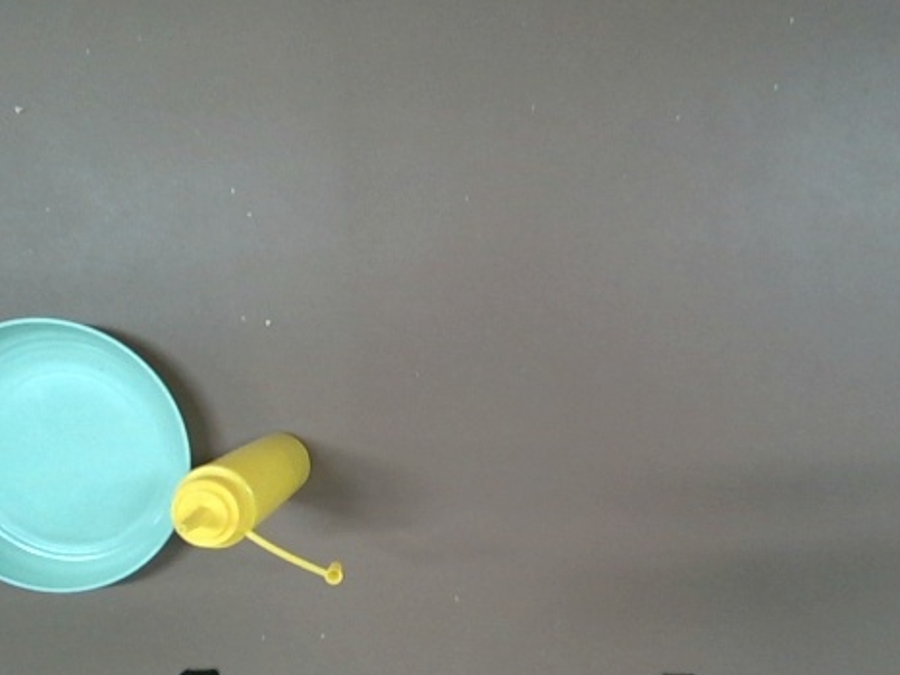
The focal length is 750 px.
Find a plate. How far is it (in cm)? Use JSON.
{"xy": [45, 436], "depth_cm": 54.4}
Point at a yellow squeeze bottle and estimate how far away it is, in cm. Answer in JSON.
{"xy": [238, 488], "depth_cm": 41.5}
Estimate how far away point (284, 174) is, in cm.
52.6
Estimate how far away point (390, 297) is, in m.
0.54
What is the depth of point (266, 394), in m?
0.55
